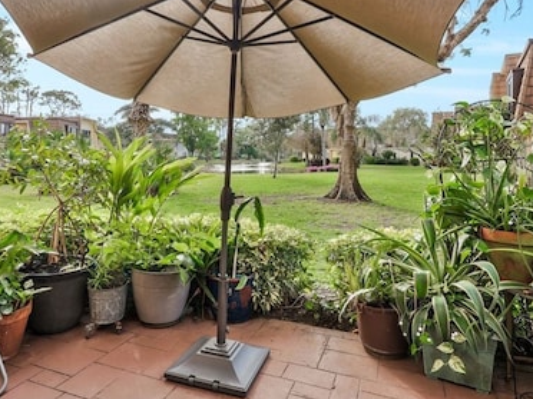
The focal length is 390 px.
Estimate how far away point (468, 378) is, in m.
2.05
